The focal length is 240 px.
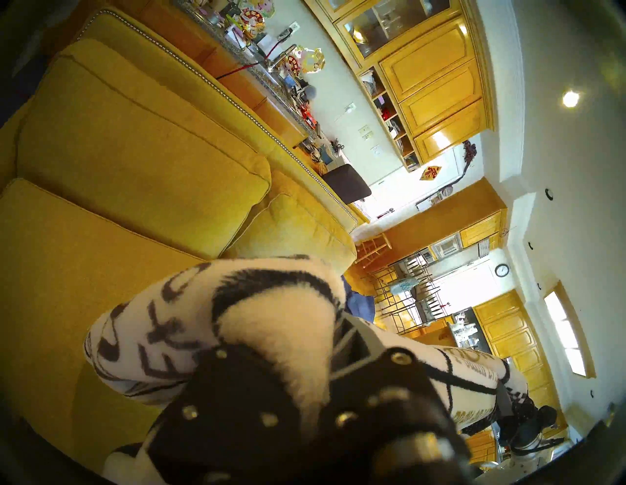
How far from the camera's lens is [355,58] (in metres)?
1.578

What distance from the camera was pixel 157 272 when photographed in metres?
0.522

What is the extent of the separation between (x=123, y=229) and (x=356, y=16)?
6.049 ft

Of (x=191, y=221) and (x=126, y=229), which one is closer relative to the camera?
(x=126, y=229)

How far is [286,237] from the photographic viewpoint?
0.855 m

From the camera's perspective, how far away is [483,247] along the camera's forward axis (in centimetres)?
406.7

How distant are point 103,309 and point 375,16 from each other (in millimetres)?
2138

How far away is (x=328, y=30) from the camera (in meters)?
1.397

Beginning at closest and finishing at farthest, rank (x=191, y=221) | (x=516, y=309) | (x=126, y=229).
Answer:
1. (x=126, y=229)
2. (x=191, y=221)
3. (x=516, y=309)

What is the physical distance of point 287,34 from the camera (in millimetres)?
1577

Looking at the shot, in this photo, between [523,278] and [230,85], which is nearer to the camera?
[230,85]

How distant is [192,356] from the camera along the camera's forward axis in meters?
0.096

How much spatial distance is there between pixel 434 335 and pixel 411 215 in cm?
201.3

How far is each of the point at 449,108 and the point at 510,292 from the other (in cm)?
462.0

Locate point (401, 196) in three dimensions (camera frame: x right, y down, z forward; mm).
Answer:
(1338, -699, 3483)

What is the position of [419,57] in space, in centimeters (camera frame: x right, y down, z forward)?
(82.9, -144.6, 160.3)

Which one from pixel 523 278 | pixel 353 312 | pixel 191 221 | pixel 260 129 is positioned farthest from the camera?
pixel 523 278

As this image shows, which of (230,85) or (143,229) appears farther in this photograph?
(230,85)

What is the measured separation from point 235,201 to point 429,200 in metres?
3.705

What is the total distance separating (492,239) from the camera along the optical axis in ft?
12.650

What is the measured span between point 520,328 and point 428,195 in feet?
12.099

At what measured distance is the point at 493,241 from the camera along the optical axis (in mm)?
3955

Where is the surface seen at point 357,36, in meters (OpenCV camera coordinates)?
(0.321, -1.487, 1.487)
